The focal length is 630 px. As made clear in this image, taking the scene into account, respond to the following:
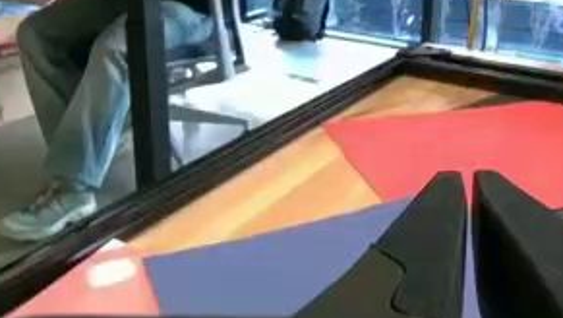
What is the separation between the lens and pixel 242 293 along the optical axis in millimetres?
406

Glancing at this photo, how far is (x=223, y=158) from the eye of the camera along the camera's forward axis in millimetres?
552

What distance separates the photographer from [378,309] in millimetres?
62

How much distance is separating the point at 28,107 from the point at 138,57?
4.841ft

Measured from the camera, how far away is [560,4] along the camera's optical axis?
10.395 ft

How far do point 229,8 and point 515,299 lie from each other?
7.349ft

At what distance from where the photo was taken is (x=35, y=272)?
415 mm

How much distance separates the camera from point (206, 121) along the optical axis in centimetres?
261.2

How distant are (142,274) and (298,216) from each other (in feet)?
0.393

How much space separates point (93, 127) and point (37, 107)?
36.8cm

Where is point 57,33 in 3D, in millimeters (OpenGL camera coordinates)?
(-672, 389, -2061)

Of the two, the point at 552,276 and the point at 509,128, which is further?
the point at 509,128

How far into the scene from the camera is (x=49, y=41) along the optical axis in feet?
6.810

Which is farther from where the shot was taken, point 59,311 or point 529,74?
point 529,74

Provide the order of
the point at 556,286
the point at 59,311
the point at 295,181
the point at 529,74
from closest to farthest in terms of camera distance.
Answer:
the point at 556,286, the point at 59,311, the point at 295,181, the point at 529,74

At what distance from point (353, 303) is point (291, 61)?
3.433 meters

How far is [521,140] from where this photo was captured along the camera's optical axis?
0.615 m

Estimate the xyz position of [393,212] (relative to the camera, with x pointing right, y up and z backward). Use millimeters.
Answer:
(89, -42, -490)

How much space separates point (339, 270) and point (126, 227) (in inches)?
5.99

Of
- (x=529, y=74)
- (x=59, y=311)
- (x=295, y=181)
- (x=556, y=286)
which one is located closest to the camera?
(x=556, y=286)

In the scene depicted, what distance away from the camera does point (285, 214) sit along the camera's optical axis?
493 millimetres

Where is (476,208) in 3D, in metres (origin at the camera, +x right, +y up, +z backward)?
(0.027, -0.007, -0.084)

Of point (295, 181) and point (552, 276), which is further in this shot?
point (295, 181)
